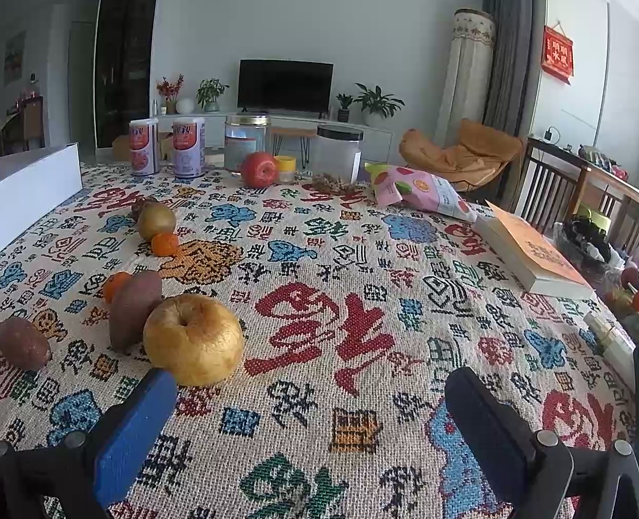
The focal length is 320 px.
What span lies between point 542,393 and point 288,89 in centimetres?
299.1

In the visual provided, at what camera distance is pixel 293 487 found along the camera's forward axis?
14.3 centimetres

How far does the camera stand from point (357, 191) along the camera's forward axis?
58.9cm

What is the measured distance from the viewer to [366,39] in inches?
93.62

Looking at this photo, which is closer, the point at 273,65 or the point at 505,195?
the point at 505,195

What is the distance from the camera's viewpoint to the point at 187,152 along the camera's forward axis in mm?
545

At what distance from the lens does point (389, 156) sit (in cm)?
276.3

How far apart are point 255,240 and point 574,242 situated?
2.438 ft

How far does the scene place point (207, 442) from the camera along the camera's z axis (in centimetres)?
16.0

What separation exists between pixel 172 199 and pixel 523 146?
2366mm

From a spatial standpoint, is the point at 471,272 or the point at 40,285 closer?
the point at 40,285

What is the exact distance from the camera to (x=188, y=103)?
2.65m

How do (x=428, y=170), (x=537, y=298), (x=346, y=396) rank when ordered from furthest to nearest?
(x=428, y=170) > (x=537, y=298) > (x=346, y=396)

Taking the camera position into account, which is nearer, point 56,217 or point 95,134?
point 56,217

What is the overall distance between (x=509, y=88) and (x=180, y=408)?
279.0 cm

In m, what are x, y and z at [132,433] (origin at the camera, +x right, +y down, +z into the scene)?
(-0.051, 0.047, 0.066)

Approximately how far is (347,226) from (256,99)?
2758mm

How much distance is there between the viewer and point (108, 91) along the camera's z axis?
2.55 m

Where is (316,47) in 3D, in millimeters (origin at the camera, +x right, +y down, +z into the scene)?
(-11, -1948, 2452)

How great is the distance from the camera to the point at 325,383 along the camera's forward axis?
21.3 centimetres

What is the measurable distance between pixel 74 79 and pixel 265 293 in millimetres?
4907

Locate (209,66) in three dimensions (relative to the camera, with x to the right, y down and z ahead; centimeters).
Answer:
(-104.1, -189.9, 256.2)

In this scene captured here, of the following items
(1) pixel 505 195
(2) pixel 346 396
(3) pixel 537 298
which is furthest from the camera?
(1) pixel 505 195
